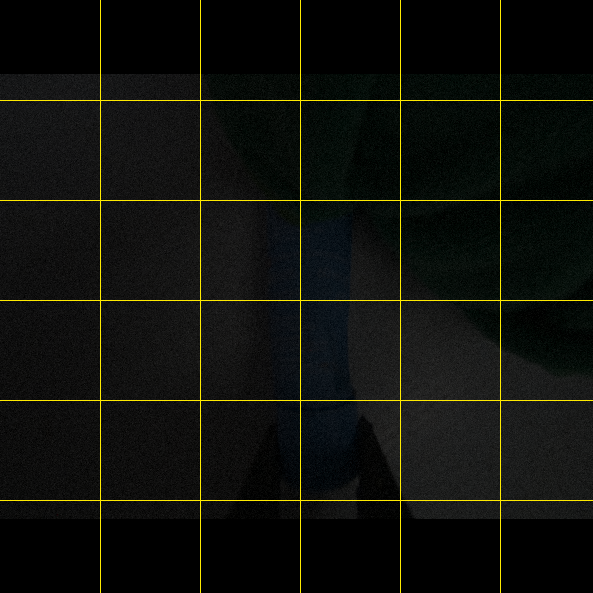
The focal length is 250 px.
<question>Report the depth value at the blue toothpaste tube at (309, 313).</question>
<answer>~8.2 cm</answer>
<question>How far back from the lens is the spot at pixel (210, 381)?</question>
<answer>~10.0 cm</answer>
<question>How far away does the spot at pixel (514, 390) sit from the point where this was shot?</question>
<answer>~10.4 cm</answer>
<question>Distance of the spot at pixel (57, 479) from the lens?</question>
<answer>~9.4 cm</answer>
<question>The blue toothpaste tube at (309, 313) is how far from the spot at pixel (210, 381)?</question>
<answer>~4.9 cm</answer>
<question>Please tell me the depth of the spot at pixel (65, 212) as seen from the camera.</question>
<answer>~10.3 cm</answer>
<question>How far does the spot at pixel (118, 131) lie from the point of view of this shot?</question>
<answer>~10.7 cm</answer>
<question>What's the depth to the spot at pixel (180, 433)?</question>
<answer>~9.7 cm</answer>
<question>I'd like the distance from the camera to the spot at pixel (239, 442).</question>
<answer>~9.8 cm</answer>
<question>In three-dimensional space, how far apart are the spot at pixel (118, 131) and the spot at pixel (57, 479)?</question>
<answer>~12.4 cm</answer>
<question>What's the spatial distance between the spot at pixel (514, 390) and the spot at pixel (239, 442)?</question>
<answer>~11.8 cm</answer>
